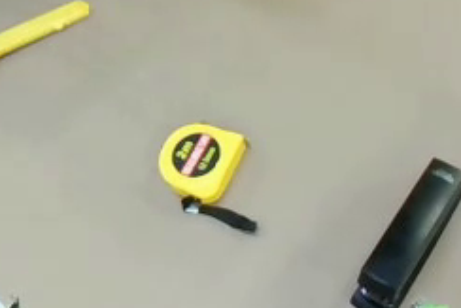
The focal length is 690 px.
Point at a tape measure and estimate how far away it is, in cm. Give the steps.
Pixel: (199, 157)
Edge pixels: (199, 125), (210, 216)
Size in pixels = sqrt((210 - 199)^2 + (216 - 125)^2) = 92 px
True size: about 7.2 cm
Depth = focal length * true size / size in pixels = 690 * 7.2 / 92 = 54.0 cm
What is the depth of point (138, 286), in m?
0.506
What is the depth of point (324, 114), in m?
0.549
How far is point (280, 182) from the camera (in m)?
0.527
